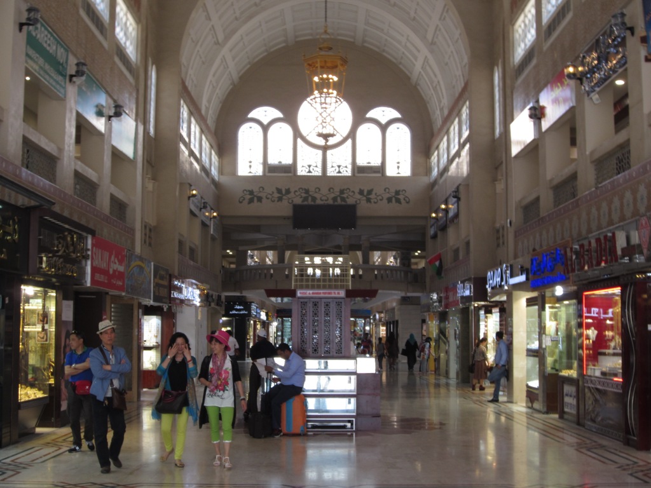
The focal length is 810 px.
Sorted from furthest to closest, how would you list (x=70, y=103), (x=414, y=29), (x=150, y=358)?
1. (x=414, y=29)
2. (x=150, y=358)
3. (x=70, y=103)

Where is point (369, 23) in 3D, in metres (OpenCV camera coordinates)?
(1.53, -7.65, 28.03)

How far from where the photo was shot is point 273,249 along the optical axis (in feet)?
117

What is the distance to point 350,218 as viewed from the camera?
94.8ft

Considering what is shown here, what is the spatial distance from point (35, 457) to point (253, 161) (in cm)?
2168

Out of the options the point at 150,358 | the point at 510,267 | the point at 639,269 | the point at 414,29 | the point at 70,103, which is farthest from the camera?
the point at 414,29

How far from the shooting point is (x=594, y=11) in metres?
12.1

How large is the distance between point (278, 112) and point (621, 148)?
19952 millimetres

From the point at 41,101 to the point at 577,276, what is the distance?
861 centimetres

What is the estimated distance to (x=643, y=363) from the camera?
31.9 ft

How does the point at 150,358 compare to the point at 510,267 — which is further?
the point at 150,358

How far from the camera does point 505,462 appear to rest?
8547 mm

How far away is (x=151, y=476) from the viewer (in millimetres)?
7648

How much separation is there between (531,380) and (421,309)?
15338 mm

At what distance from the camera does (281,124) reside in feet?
98.7

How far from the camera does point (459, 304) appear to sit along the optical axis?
21094 mm

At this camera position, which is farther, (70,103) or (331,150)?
(331,150)

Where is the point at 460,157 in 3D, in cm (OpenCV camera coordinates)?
(385, -247, 2306)

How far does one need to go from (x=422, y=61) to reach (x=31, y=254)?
19.7 meters

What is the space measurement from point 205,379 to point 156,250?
12545 millimetres

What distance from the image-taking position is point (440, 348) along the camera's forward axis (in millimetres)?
25547

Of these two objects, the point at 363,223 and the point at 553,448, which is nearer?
the point at 553,448

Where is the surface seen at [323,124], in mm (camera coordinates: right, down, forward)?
(-54, -2896, 19547)
